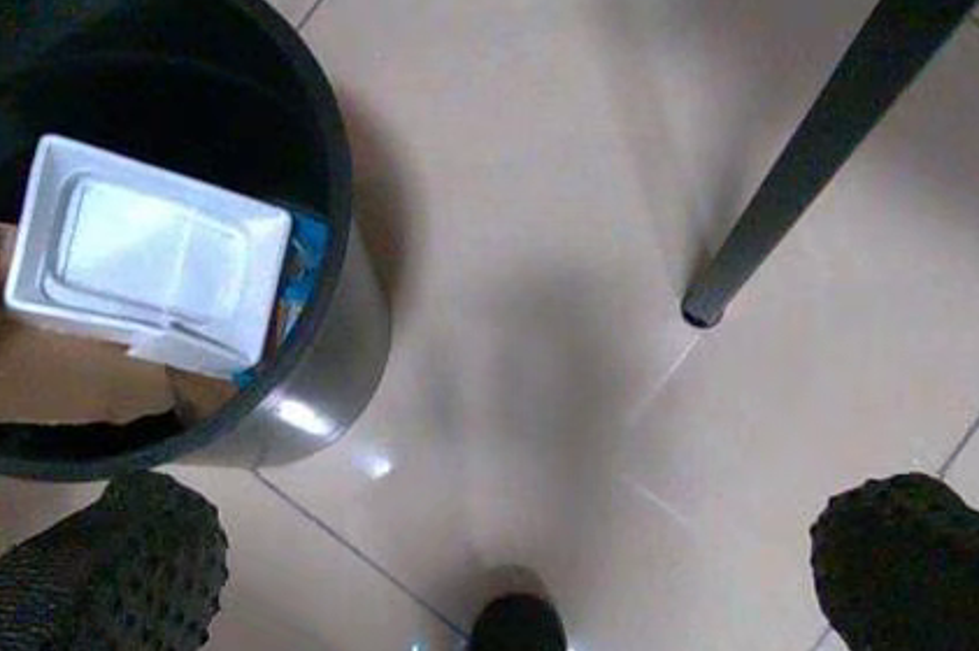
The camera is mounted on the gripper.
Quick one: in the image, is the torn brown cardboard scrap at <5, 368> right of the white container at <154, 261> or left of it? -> Left.
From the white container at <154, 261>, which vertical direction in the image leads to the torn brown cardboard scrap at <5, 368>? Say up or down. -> Down.
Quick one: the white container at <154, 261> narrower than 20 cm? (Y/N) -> Y.
